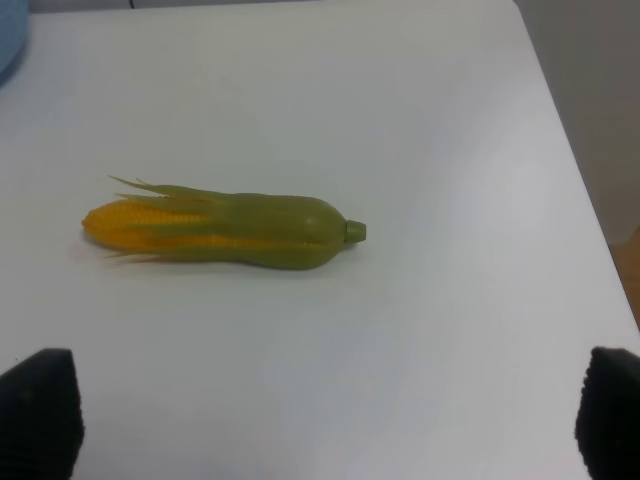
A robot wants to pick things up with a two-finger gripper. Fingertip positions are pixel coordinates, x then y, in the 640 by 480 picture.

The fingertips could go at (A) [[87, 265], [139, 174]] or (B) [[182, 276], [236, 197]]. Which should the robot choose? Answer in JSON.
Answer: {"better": "B", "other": "off_balance"}

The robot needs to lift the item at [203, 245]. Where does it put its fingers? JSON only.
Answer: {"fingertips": [[214, 283], [245, 188]]}

